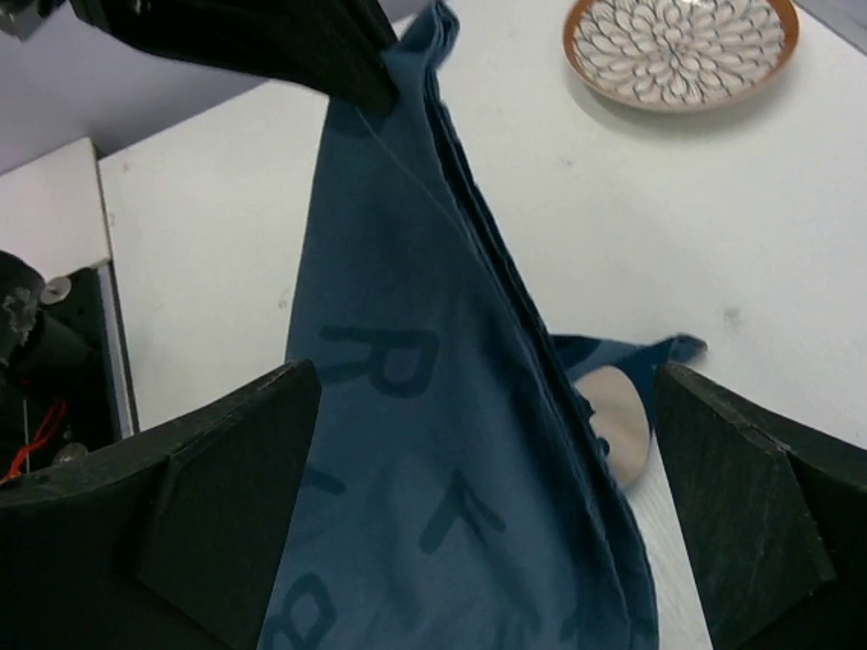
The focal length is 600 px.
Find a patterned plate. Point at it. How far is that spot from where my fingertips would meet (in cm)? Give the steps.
Where the fingertips would meet: pixel (480, 372), depth ≈ 14.9 cm
Patterned plate: pixel (680, 35), depth ≈ 57.5 cm
Forward = object depth − fingertip depth = 57.5 − 14.9 = 42.6 cm
Right of the fingertips ≈ 19.2 cm
Down from the fingertips ≈ -26.5 cm
Distance = √(forward² + right² + down²) = √(42.6² + 19.2² + (-26.5)²) = 53.7 cm
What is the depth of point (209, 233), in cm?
55.9
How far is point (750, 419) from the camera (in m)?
0.100
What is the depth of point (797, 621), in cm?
7.8
